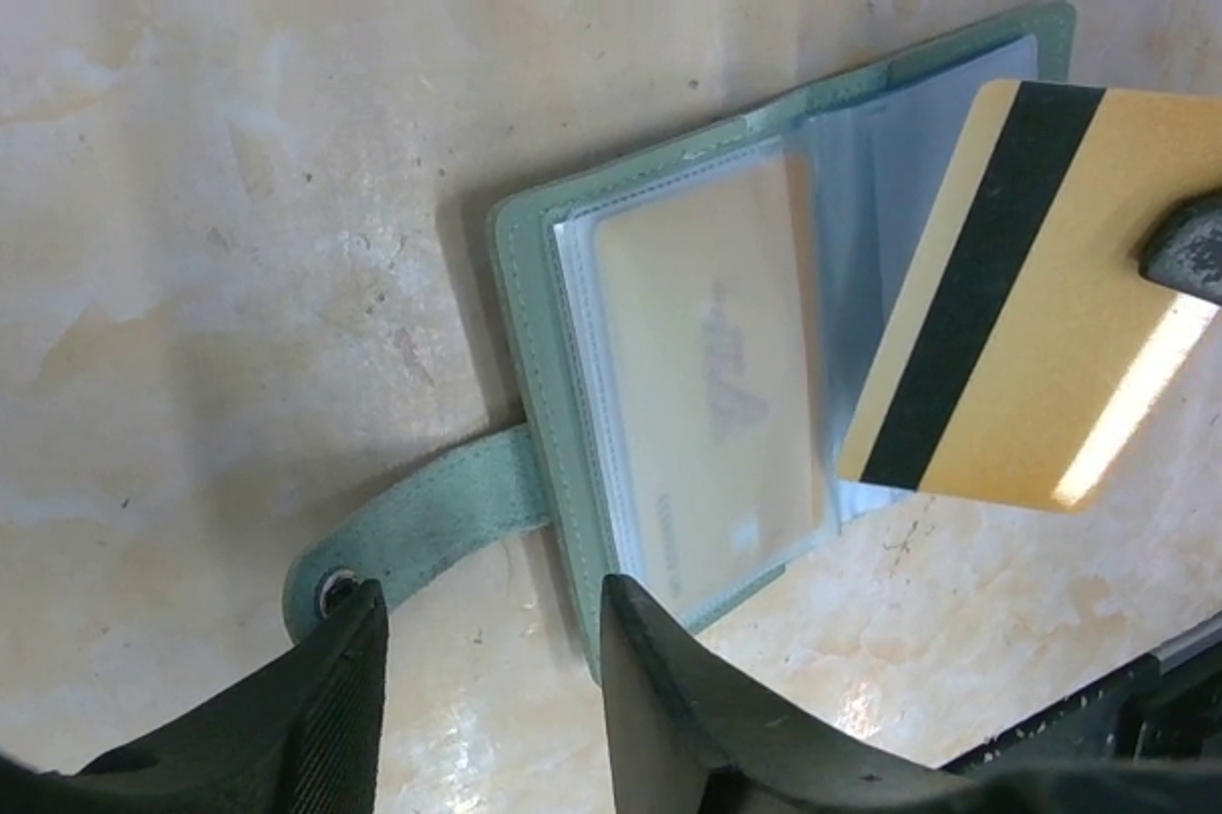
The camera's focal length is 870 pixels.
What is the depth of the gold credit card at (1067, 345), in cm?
16.0
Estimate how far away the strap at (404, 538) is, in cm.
16.0
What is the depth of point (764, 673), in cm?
22.7
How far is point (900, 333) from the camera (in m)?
0.169
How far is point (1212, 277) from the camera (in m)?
0.143
